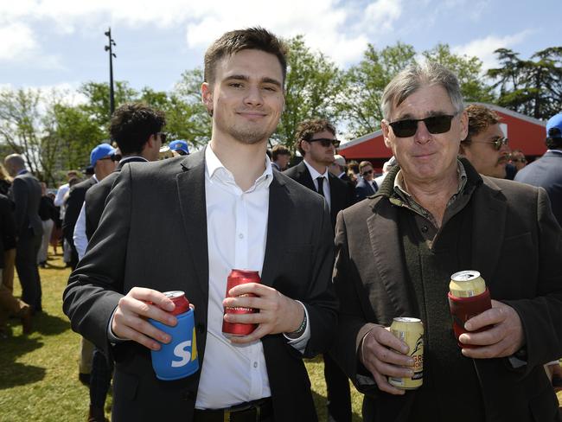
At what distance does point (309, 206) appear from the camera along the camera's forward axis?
1950 mm

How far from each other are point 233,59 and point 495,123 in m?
2.67

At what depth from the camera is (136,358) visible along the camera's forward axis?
1.66 metres

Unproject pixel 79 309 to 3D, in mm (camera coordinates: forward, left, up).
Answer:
(1591, 777, -378)

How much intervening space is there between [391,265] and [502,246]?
486mm

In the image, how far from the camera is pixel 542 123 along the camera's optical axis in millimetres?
26031

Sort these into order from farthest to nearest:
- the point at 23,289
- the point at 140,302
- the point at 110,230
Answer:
1. the point at 23,289
2. the point at 110,230
3. the point at 140,302

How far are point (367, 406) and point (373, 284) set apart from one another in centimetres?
61

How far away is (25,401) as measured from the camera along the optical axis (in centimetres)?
422

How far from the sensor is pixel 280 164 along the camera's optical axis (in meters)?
8.88

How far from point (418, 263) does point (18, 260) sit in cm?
700

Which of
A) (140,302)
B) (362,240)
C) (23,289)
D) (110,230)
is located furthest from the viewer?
(23,289)

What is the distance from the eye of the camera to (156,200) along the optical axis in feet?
5.68

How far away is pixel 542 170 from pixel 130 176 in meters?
3.25

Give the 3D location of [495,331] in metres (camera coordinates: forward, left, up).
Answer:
(1.54, -0.80, -0.45)

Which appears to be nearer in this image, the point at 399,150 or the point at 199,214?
the point at 199,214

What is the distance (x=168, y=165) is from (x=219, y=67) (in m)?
0.50

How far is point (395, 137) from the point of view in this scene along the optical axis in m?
2.07

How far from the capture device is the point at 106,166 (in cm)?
459

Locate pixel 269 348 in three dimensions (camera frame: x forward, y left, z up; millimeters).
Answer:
(1742, 49, -578)

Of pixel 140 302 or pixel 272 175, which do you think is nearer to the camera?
pixel 140 302

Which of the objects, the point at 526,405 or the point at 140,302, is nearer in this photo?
the point at 140,302

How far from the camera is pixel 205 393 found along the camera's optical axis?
1682mm
